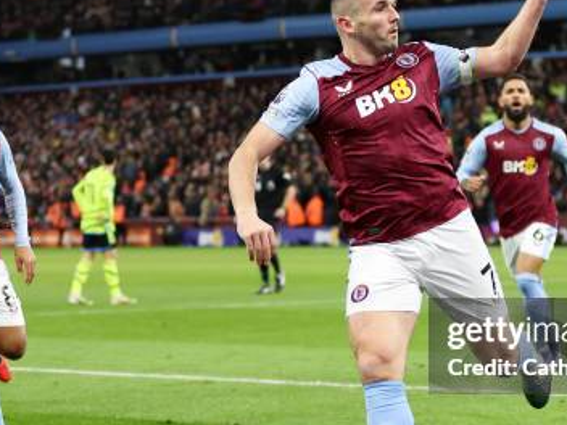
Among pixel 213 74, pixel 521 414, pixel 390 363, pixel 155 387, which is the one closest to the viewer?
pixel 390 363

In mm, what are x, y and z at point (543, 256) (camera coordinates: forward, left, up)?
(15129, -2355, -401)

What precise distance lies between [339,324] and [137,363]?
16.1ft

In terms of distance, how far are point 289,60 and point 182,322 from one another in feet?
150

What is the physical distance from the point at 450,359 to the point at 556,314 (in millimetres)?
4382

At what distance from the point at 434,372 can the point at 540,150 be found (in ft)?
7.45

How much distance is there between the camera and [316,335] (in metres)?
19.3

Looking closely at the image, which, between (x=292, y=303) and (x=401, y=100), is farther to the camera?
(x=292, y=303)

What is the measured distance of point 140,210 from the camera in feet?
188

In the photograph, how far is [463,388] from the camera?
1365 cm

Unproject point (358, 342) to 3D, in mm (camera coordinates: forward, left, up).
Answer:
(7420, -331, -574)

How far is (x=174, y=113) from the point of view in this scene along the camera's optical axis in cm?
6768

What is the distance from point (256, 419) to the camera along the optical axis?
39.5 ft

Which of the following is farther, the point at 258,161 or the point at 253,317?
the point at 253,317

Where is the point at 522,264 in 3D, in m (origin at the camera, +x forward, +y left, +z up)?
(15.09, -2.16, -0.47)

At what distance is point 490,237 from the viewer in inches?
1852

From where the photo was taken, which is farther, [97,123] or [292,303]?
[97,123]

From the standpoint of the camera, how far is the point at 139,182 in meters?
59.1

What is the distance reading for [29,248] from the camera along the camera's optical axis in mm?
11217

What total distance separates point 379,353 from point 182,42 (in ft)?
200

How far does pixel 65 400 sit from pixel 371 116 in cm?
656

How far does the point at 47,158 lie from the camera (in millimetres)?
67010

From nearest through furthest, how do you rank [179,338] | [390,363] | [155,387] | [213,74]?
[390,363] < [155,387] < [179,338] < [213,74]
